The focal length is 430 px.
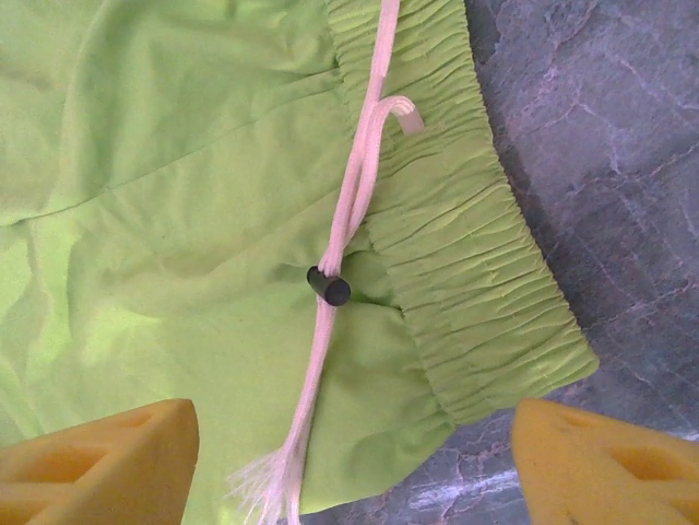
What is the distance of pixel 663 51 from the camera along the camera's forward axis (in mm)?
120

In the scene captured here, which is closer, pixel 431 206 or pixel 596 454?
pixel 596 454

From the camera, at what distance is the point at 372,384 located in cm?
16.6

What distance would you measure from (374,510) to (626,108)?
18.5 centimetres

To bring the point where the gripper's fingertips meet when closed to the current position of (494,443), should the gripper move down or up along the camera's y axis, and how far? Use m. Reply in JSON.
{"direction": "down", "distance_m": 0.034}

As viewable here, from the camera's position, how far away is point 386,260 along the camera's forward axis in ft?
0.51

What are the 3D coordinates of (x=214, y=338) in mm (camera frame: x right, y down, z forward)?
(-66, 38, 201)

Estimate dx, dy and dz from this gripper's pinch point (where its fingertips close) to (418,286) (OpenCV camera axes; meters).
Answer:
(0.022, -0.026, 0.057)

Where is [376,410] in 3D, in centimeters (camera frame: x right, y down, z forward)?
(0.9, 5.8, 16.3)

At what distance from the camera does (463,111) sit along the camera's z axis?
142 mm

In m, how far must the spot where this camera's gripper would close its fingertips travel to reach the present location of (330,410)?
0.08

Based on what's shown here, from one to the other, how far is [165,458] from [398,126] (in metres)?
0.12

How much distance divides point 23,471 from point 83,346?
20.8cm

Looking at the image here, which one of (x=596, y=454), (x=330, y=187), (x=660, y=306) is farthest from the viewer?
(x=330, y=187)

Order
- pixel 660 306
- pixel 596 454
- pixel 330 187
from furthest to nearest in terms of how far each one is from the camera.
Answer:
pixel 330 187
pixel 660 306
pixel 596 454

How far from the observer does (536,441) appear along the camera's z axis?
8.3 centimetres

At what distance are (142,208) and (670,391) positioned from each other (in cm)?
22.7

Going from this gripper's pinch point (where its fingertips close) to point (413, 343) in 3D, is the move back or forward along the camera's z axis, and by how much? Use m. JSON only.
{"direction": "forward", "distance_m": 0.064}

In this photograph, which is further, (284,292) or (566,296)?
(284,292)

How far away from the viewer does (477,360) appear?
0.14 meters

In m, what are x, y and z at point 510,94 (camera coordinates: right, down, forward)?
(0.052, -0.055, 0.142)

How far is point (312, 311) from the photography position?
180 mm

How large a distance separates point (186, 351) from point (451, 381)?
0.13 m

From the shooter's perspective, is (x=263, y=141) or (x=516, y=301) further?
(x=263, y=141)

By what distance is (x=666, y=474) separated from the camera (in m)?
0.07

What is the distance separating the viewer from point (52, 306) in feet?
0.83

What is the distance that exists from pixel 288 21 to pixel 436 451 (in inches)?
7.18
